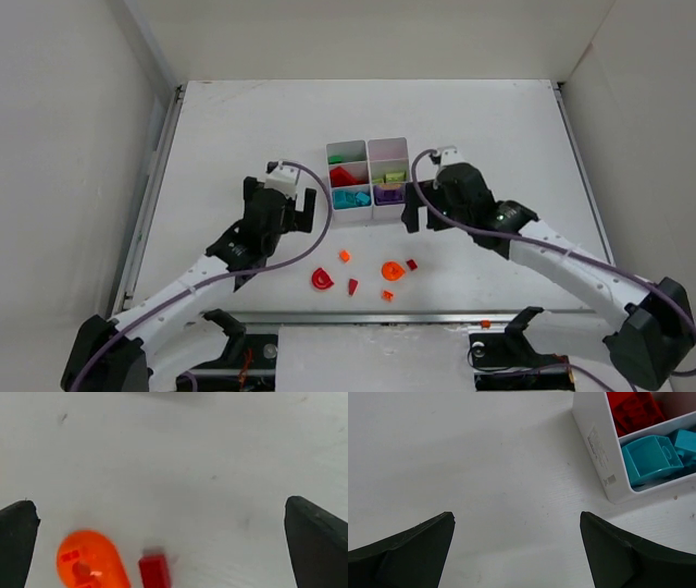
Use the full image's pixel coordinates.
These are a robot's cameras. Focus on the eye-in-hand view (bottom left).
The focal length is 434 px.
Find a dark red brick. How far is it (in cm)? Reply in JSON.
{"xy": [154, 574], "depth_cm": 27.3}
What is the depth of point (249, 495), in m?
0.268
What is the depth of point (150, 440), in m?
0.279
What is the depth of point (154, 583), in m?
0.273
